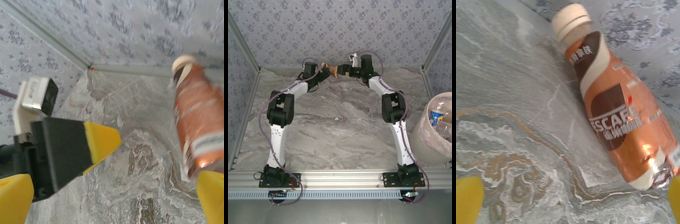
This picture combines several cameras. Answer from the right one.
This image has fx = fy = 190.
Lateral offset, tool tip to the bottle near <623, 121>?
right by 3.7 centimeters
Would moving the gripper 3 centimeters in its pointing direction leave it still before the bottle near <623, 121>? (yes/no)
yes
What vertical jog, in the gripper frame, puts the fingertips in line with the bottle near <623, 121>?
up by 0.5 centimeters
